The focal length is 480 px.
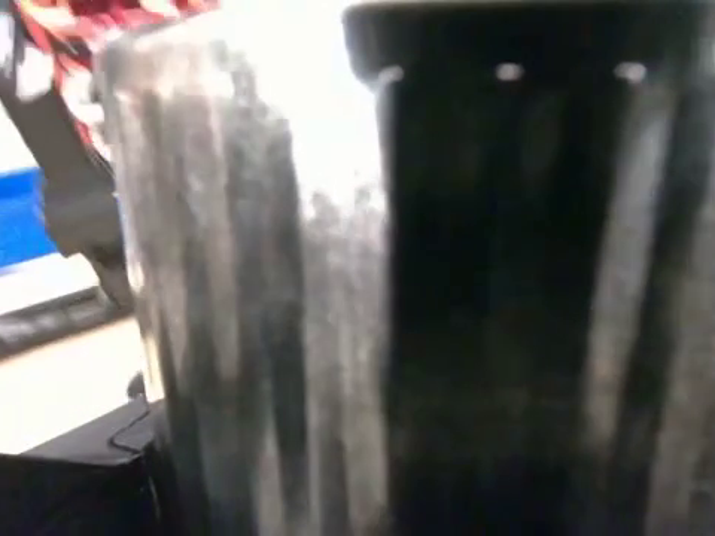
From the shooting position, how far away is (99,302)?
0.54 meters

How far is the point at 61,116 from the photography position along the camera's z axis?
406mm

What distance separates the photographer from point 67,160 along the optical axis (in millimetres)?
425

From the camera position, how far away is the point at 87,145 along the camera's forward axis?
16.81 inches

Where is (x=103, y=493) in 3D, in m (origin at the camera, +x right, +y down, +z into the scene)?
(-0.027, 0.024, 0.051)

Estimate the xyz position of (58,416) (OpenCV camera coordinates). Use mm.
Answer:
(-266, 133, 437)

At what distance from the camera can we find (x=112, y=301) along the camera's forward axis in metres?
0.54

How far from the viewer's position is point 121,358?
488 millimetres

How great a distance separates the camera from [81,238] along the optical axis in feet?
1.55

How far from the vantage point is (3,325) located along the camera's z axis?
0.51 m

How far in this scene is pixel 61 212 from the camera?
1.459ft

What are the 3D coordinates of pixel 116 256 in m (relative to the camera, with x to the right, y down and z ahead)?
(-0.247, -0.011, 0.505)
